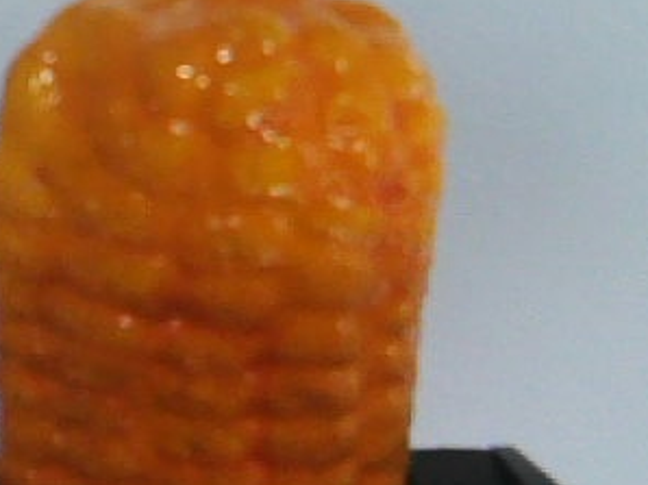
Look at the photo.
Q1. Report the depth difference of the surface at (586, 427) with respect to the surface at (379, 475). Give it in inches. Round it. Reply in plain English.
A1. It's 5 inches farther away.

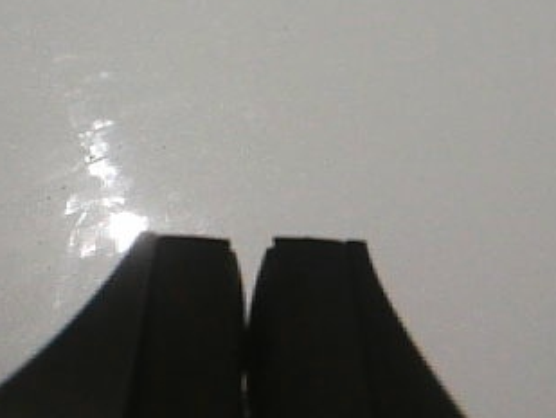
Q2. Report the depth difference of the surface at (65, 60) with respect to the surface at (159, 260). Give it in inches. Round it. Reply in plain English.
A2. It's 11 inches farther away.

